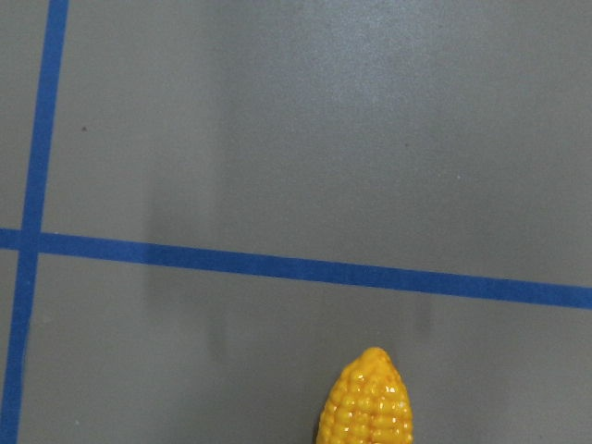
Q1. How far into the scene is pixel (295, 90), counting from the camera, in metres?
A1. 0.204 metres

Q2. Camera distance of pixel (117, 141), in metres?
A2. 0.207 metres

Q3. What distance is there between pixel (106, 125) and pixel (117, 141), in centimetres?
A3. 1.0 centimetres

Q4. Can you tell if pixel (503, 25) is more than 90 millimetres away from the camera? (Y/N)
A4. Y

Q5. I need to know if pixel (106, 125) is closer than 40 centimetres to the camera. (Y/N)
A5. Y

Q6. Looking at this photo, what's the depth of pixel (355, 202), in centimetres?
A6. 20.2 centimetres

